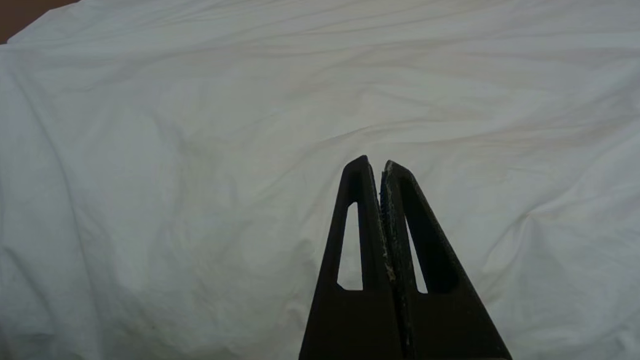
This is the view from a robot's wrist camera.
Input: Next: the spot at pixel (595,335) or the spot at pixel (19,201), which is closer to the camera?
[A] the spot at pixel (19,201)
[B] the spot at pixel (595,335)
Output: [B]
Input: So how far away from us is the spot at pixel (244,198) in this picture?
[A] 190.2 centimeters
[B] 41.1 centimeters
[C] 88.4 centimeters
[D] 408.9 centimeters
Output: [B]
Input: Estimate the real-world distance between the spot at pixel (19,201) and the spot at pixel (322,89).
[A] 36.3 centimeters
[B] 76.0 centimeters
[C] 8.2 centimeters
[D] 17.3 centimeters
Output: [A]
Input: What's the distance from my viewpoint to the spot at pixel (112,101)?
[A] 8.4 centimeters
[B] 15.3 centimeters
[C] 50.5 centimeters
[D] 27.8 centimeters
Output: [C]
Input: How far is the spot at pixel (118,134) away from the spot at pixel (112,101)?
[A] 6.2 centimeters
[B] 12.6 centimeters
[C] 17.9 centimeters
[D] 8.9 centimeters
Output: [A]
Input: Quick one: depth of the spot at pixel (77,94)?
[A] 34.5 centimeters
[B] 51.7 centimeters
[C] 15.4 centimeters
[D] 23.1 centimeters
Output: [B]
Input: Can you tell how far the spot at pixel (118,134) is from the camera?
[A] 46.9 centimeters
[B] 22.2 centimeters
Output: [A]
Input: what depth is the spot at pixel (322,89) at
[A] 50.6 centimeters
[B] 195.4 centimeters
[C] 99.4 centimeters
[D] 25.8 centimeters
Output: [A]
